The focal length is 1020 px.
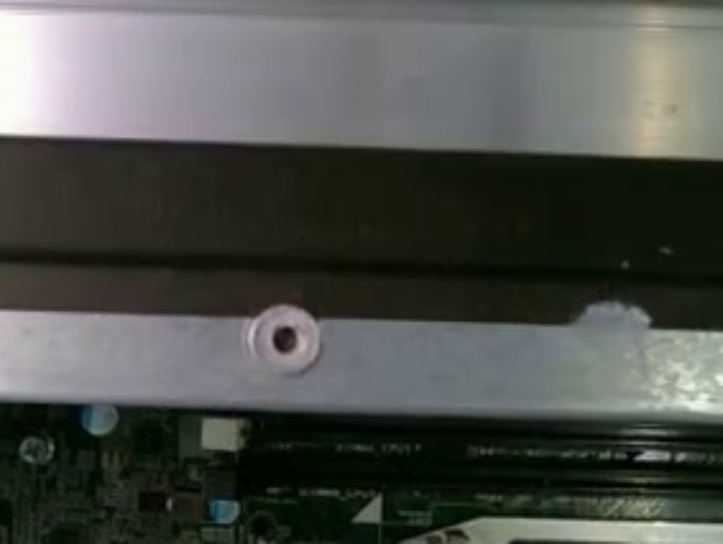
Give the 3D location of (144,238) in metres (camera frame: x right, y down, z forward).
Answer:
(-0.015, -0.002, 0.069)

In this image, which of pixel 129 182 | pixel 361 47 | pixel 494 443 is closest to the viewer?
pixel 129 182

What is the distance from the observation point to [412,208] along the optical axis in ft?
0.23

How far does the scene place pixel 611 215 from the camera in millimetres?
72

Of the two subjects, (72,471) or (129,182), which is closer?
(129,182)

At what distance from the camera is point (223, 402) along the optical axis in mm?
71

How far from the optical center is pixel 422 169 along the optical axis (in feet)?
0.23

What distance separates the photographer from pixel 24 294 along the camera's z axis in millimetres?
69

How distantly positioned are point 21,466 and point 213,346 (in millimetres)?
164

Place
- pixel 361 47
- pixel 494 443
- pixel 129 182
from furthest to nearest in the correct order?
pixel 361 47
pixel 494 443
pixel 129 182

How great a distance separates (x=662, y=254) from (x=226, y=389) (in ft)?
0.10

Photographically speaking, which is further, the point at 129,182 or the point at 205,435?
the point at 205,435

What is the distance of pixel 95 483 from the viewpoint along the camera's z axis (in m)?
0.22

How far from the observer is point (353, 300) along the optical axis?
7.1 cm

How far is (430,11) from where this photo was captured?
9.67 inches

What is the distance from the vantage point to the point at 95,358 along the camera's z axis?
0.07 meters

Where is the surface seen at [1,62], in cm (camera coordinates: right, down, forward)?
(-8.5, -4.9, 23.1)

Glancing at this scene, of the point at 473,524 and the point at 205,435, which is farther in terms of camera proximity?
the point at 473,524

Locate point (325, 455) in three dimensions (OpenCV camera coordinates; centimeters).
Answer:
(-0.8, 4.0, 22.2)

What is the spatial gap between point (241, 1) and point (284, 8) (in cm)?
1.1

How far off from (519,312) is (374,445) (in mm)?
155
